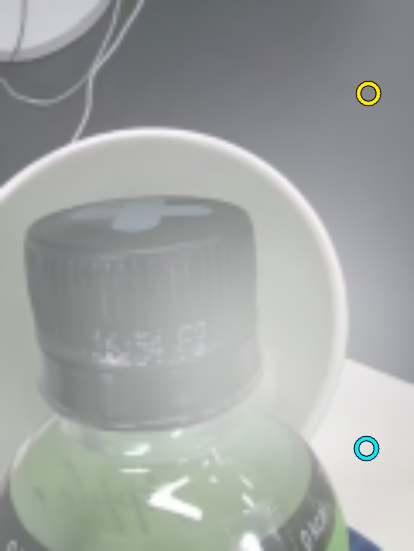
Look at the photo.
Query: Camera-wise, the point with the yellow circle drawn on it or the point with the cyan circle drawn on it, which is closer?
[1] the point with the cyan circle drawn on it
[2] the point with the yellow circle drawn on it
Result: 1
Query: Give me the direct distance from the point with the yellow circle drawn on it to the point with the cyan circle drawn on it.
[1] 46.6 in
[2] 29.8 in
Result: 1
